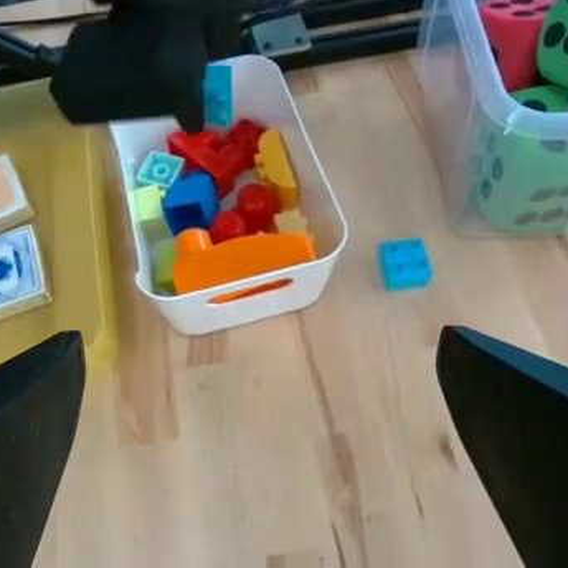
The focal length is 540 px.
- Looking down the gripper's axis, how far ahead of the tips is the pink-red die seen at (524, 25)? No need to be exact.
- About 33 cm.
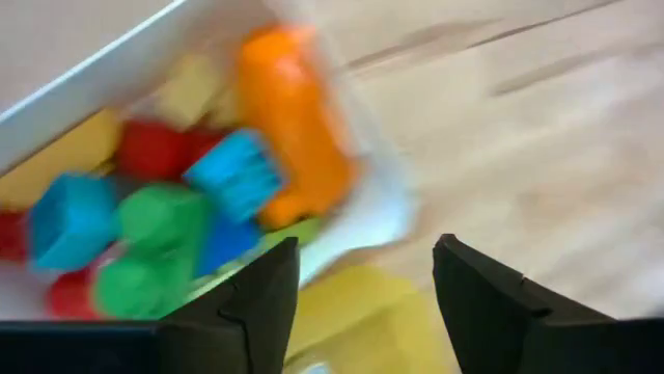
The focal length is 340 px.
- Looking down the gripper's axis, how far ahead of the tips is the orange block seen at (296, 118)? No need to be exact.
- About 6 cm.
